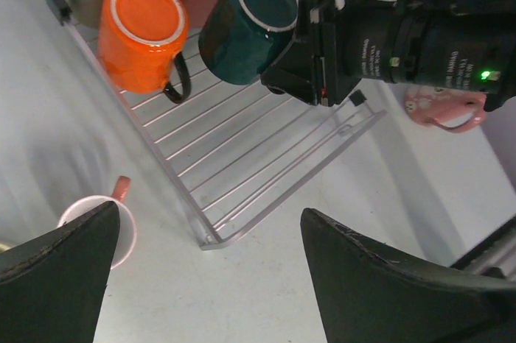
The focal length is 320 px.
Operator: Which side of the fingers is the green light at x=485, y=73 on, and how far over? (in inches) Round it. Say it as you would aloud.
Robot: seven inches right
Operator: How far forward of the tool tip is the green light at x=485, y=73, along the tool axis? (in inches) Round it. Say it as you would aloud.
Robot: four inches
